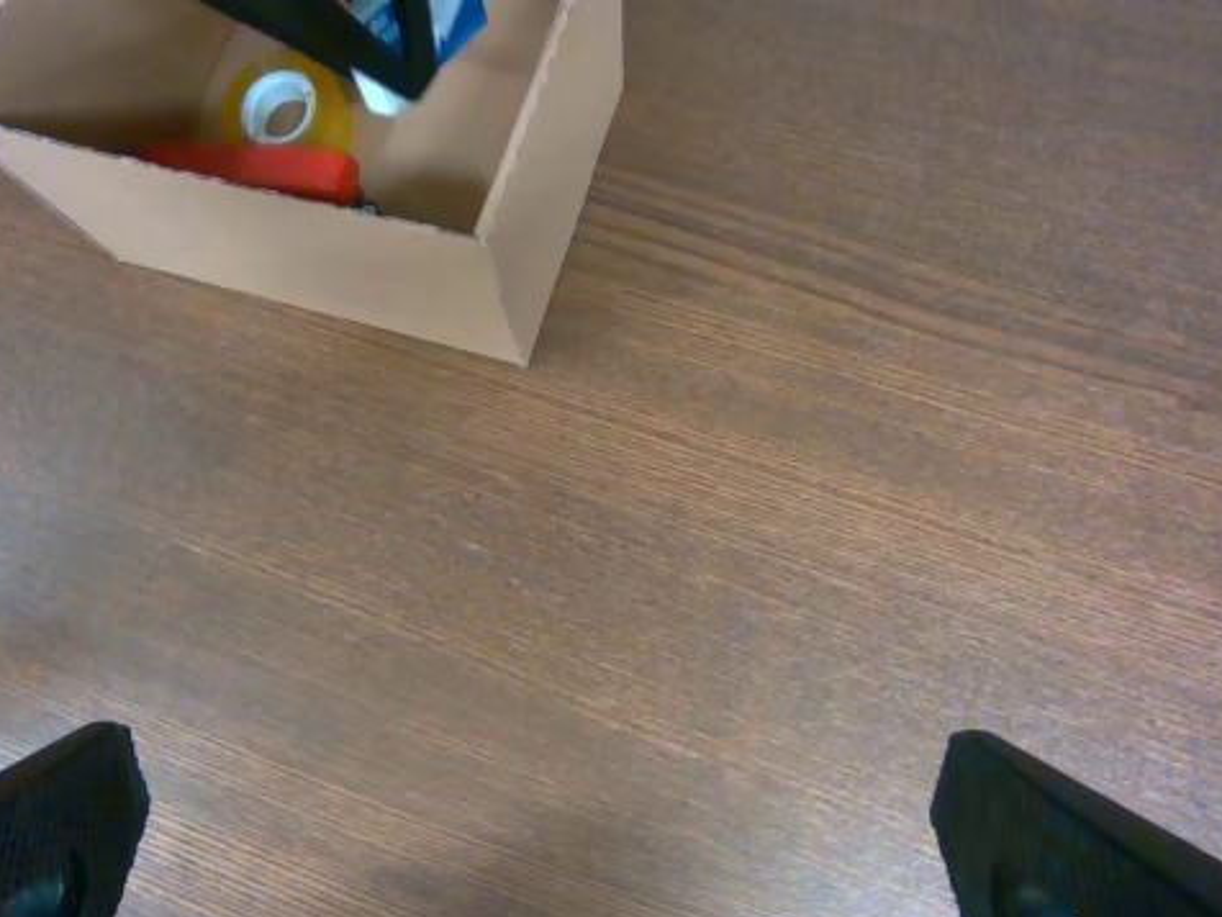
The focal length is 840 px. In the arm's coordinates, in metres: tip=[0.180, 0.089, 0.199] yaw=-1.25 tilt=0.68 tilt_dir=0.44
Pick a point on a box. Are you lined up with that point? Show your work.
Box: at (91, 78)
Going straight down, the gripper lands at: (602, 702)
Offset right in the picture ≈ -0.186 m
Offset up in the picture ≈ 0.223 m
Picture right, in the arm's axes = (cos(yaw), sin(yaw)) = (cos(-1.25), sin(-1.25)) = (0.315, -0.949)
Picture up, in the arm's axes = (-sin(yaw), cos(yaw)) = (0.949, 0.315)
Move = offset right * picture right + offset up * picture up = -0.186 * (0.315, -0.949) + 0.223 * (0.949, 0.315) = (0.153, 0.247) m
Goal = tip + move = (0.180, 0.089) + (0.153, 0.247) = (0.333, 0.336) m
Distance to move = sqrt(0.153^2 + 0.247^2) = 0.291 m
Lined up (within 0.02 m)? 0.291 >= 0.02, so no
